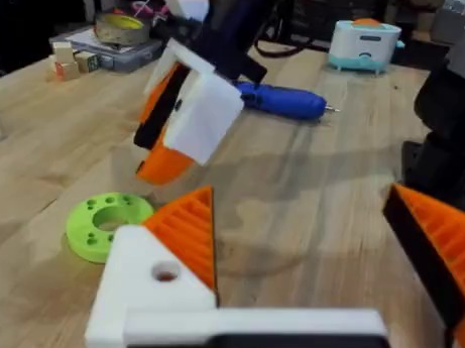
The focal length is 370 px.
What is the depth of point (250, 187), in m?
0.457
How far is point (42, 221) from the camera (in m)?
0.389
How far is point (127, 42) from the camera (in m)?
0.731
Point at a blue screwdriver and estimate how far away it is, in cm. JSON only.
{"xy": [297, 104], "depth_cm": 58.7}
